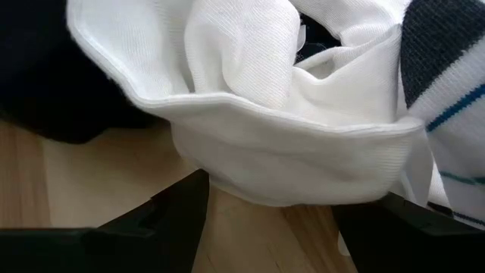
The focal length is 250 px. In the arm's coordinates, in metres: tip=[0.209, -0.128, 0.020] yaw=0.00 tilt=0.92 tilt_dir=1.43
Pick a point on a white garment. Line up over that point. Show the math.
White garment: pixel (295, 136)
Spot straight below the gripper: (267, 181)
Gap right in the picture ≈ -0.006 m (measured in the arm's xy plane; from this camera angle, the point appears right of the landing spot)
Gap up in the picture ≈ -0.008 m (measured in the arm's xy plane; from this camera angle, the point appears above the landing spot)
Picture right, in the arm's axes = (cos(yaw), sin(yaw)) = (cos(0.00), sin(0.00)) = (1.000, 0.000)
Picture up, in the arm's axes = (-sin(yaw), cos(yaw)) = (0.000, 1.000)
Move = gap right · picture right + gap up · picture up = -0.006 · (1.000, 0.000) + (-0.008) · (0.000, 1.000) = (-0.006, -0.008) m
Target = tip + move = (0.209, -0.128) + (-0.006, -0.008) = (0.203, -0.136) m
Distance to move = √((-0.006)² + (-0.008)²) = 0.010 m
Lined up to begin with (within 0.02 m)? 0.010 < 0.02, so yes
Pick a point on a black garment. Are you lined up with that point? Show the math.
Black garment: pixel (63, 101)
Spot straight below the gripper: (267, 181)
Gap right in the picture ≈ -0.081 m
Gap up in the picture ≈ 0.016 m
Picture right, in the arm's axes = (cos(yaw), sin(yaw)) = (cos(0.00), sin(0.00)) = (1.000, 0.000)
Picture up, in the arm's axes = (-sin(yaw), cos(yaw)) = (0.000, 1.000)
Move = gap right · picture right + gap up · picture up = -0.081 · (1.000, 0.000) + 0.016 · (0.000, 1.000) = (-0.081, 0.016) m
Target = tip + move = (0.209, -0.128) + (-0.081, 0.016) = (0.128, -0.112) m
Distance to move = √((-0.081)² + 0.016²) = 0.083 m
Lined up (within 0.02 m)? 0.083 ≥ 0.02, so no
